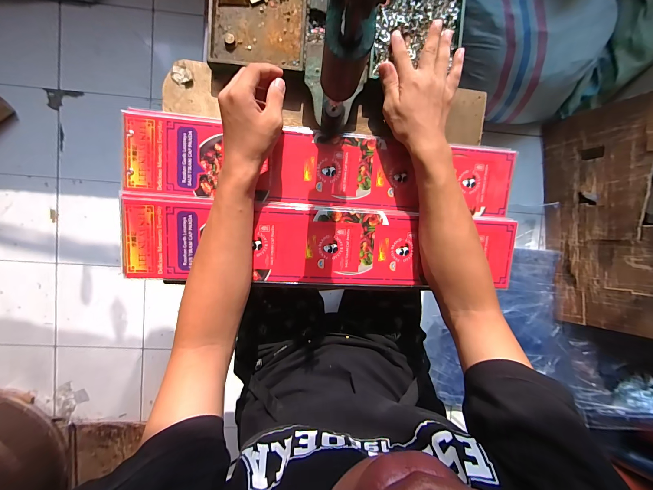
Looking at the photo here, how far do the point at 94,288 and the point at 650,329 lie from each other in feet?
6.94

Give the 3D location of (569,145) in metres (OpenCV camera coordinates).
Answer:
(0.963, -0.394, 1.134)

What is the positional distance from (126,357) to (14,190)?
2.585 feet

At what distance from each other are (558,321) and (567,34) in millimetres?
1073

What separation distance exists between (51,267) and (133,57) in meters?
0.89

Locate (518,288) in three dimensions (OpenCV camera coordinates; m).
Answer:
(0.808, 0.184, 1.205)

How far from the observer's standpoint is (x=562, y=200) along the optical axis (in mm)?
1175

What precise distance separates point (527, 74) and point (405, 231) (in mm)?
903

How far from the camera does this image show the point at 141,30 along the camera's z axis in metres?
1.11

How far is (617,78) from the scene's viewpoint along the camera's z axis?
105.7cm

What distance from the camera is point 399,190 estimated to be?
44.1 centimetres

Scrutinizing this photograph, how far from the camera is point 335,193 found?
433 mm

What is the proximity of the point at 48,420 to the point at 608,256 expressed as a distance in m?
2.28

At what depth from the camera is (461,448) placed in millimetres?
261

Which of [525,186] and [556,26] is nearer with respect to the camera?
[556,26]

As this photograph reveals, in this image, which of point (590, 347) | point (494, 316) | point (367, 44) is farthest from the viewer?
point (590, 347)

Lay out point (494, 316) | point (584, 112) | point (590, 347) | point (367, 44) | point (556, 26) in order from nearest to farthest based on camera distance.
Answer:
point (367, 44) → point (494, 316) → point (556, 26) → point (584, 112) → point (590, 347)

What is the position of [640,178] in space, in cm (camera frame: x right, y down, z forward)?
(106.5, -22.7, 97.0)

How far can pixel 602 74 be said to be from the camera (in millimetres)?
1080

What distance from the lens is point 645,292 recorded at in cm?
102.3

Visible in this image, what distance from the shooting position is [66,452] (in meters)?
1.13

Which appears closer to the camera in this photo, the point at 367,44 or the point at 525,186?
the point at 367,44
